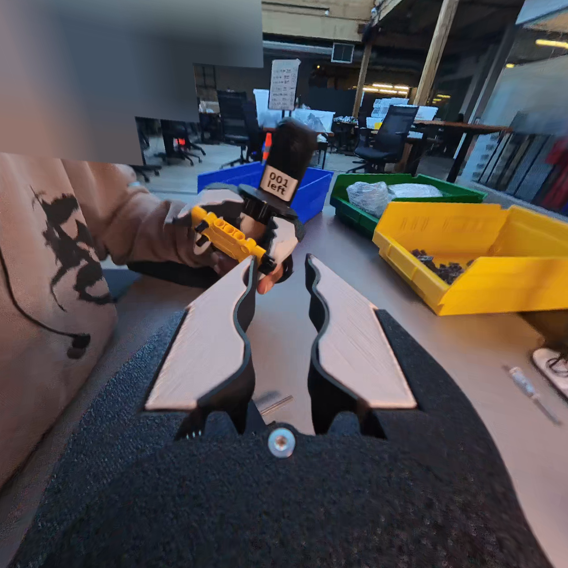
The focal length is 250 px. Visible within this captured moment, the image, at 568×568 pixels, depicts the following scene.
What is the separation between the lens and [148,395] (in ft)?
0.212

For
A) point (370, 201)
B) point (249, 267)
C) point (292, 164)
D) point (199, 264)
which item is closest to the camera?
point (249, 267)

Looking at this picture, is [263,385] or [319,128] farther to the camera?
[319,128]

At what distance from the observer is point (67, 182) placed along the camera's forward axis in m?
0.253

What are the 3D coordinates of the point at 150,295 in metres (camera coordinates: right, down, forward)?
(-0.185, 0.015, 0.343)

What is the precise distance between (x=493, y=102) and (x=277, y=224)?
21.903ft

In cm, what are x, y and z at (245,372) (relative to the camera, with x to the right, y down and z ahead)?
(-1.1, 2.5, 7.1)

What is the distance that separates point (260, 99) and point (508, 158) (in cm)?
465.1

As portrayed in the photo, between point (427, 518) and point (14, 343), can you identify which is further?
point (14, 343)

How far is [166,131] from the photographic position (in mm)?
4094

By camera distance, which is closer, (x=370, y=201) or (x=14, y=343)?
(x=14, y=343)

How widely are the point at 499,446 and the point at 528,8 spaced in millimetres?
6883

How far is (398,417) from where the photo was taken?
61 millimetres

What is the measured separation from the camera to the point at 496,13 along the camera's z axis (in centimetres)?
457.7

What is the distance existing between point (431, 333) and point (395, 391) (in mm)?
310

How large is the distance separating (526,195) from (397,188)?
17.129ft

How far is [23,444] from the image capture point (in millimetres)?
168

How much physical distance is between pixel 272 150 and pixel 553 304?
0.470 m

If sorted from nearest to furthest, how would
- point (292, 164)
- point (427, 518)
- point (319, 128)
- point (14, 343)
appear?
point (427, 518)
point (14, 343)
point (292, 164)
point (319, 128)

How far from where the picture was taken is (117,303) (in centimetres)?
32.5

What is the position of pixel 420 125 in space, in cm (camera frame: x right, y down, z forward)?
(174.6, -203.8, 315.7)

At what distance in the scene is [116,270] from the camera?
15.64 inches

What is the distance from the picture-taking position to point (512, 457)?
0.687ft
